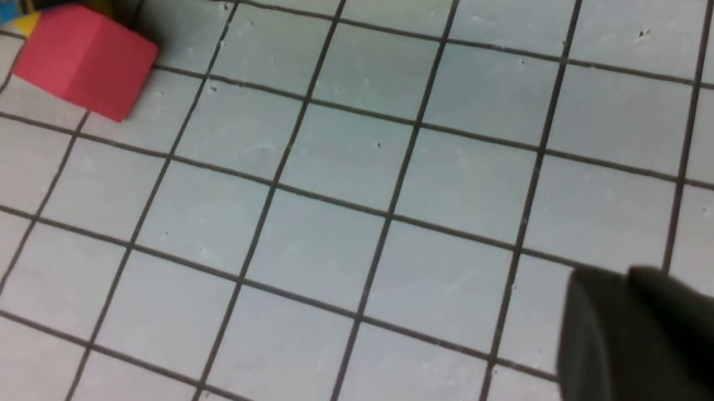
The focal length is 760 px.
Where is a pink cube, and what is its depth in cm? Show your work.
Position in the image: (81, 57)
Edge pixels: (33, 32), (142, 87)
Size in the image = √((142 - 33)² + (87 - 32)²) = 122 px
Physical size ≈ 4.7 cm
Distance from the camera = focal length × physical size / size in the image = 760 × 4.7 / 122 = 29.3 cm
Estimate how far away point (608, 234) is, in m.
0.268
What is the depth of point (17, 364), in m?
0.291
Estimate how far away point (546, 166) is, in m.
0.282
